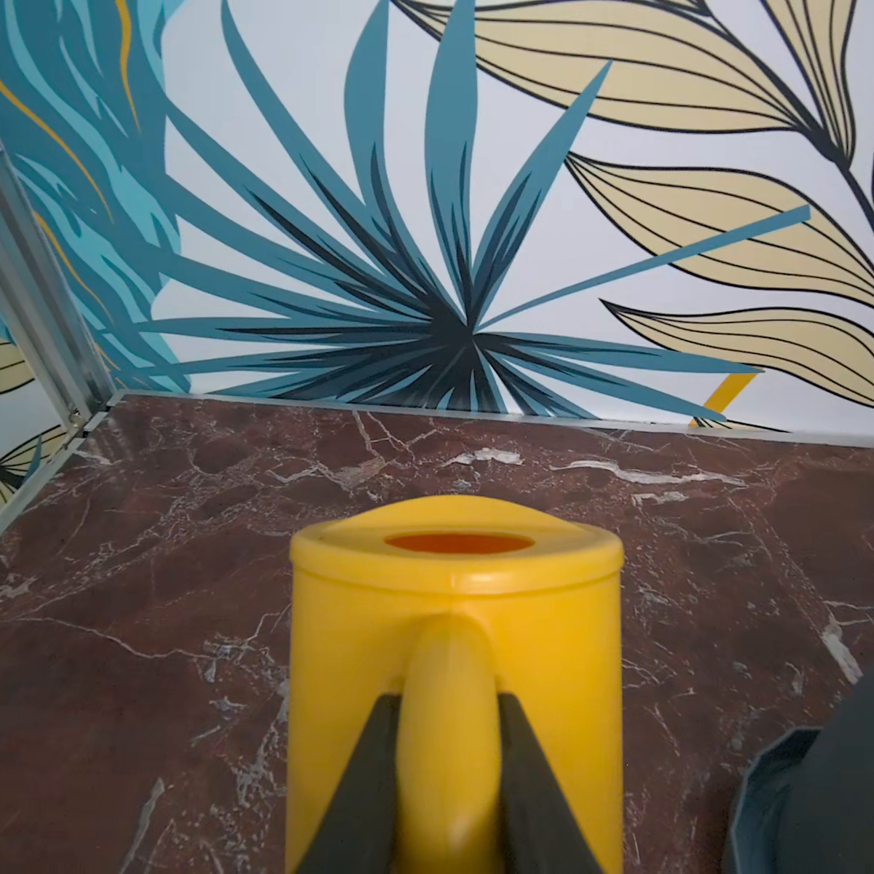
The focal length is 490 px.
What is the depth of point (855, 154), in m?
0.342
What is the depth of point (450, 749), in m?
0.071
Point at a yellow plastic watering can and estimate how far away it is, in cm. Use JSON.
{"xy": [457, 596], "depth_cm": 9.9}
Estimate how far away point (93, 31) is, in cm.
31.7
